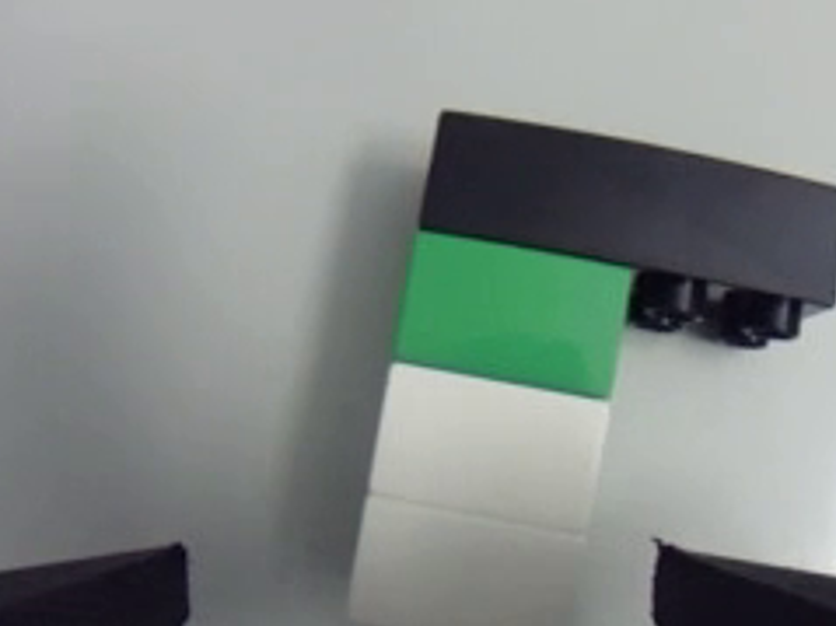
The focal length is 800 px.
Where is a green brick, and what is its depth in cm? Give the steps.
Pixel: (512, 313)
Opposite edges: (407, 296), (621, 334)
Size in pixels = √((621 − 407)² + (334 − 296)²) = 217 px
Real size ≈ 3.1 cm
Distance from the camera = focal length × real size ÷ size in pixels = 800 × 3.1 ÷ 217 = 11.4 cm
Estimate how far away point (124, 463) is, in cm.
14.8
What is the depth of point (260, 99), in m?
0.150
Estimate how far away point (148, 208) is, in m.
0.151
